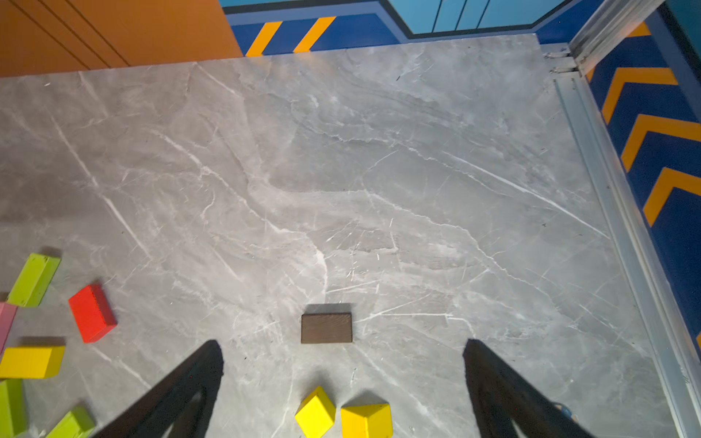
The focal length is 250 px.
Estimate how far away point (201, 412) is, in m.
0.082
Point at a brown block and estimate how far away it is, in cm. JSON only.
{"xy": [325, 327], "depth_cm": 28.7}
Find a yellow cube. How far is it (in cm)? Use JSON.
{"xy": [366, 422], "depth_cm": 24.9}
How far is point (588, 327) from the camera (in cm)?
28.8
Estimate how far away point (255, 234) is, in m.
0.337
